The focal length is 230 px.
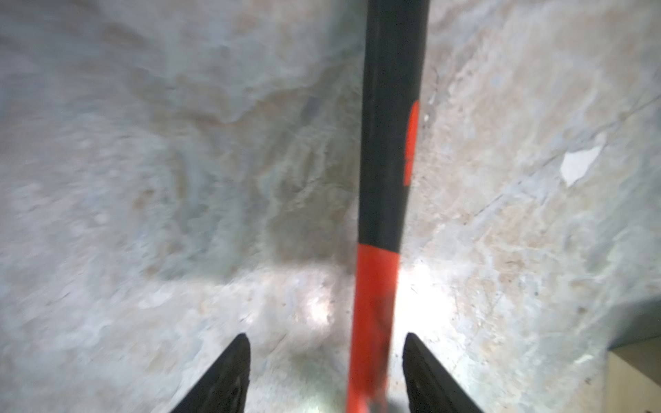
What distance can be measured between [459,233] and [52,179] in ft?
0.647

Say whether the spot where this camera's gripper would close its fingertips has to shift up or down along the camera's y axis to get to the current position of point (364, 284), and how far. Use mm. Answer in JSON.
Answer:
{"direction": "up", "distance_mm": 19}

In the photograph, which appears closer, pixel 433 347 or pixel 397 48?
pixel 397 48

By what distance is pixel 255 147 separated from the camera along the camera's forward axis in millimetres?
107

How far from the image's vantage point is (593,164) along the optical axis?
0.112 meters

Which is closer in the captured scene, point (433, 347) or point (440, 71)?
point (440, 71)

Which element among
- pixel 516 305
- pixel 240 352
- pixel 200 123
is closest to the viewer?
pixel 240 352

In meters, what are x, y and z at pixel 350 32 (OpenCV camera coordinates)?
(0.010, -0.070, 0.097)

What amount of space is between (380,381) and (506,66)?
0.147m

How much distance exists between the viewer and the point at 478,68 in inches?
3.98

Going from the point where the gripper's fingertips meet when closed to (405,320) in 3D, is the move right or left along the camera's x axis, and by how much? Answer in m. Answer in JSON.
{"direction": "right", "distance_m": 0.044}

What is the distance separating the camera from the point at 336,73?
10.0 cm

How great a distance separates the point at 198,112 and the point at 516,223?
0.528 ft

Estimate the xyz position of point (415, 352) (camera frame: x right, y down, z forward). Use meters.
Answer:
(0.032, 0.047, 0.082)

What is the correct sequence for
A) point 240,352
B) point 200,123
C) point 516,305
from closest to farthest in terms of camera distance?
1. point 240,352
2. point 200,123
3. point 516,305

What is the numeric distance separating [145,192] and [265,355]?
3.99 inches

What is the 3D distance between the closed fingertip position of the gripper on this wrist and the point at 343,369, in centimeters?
5.4

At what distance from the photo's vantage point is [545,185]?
11.3 centimetres

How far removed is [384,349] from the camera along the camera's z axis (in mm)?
110

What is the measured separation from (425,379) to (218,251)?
10.1 centimetres

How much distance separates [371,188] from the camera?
0.101 metres

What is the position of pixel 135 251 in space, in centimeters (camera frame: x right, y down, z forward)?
(-9.6, 1.9, 11.7)

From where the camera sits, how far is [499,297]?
12.6cm

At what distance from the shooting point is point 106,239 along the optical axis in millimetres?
115

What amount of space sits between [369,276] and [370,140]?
0.057m

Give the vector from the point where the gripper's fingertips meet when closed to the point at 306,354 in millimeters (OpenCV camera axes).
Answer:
(-11, 26, 37)

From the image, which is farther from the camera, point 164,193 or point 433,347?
point 433,347
